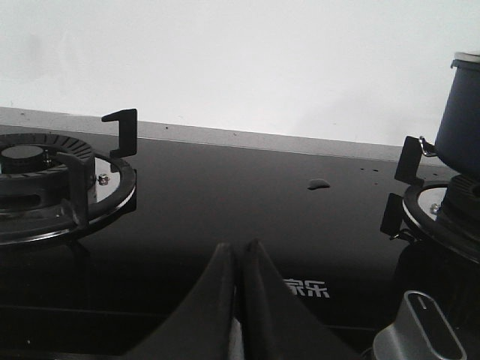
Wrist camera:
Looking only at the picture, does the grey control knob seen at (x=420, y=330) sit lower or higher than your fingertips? lower
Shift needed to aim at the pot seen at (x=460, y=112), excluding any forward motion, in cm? right by 17.7; up by 0.7
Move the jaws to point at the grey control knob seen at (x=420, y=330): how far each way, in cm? right by 8.5; down by 6.1
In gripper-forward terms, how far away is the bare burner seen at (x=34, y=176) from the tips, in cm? 15.8
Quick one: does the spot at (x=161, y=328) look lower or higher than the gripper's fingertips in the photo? lower
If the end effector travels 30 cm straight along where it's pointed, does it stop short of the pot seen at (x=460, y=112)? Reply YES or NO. NO
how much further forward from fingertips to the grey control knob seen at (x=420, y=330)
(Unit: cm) 3.7
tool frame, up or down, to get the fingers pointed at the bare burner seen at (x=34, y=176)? down
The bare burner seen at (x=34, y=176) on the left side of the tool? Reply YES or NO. YES
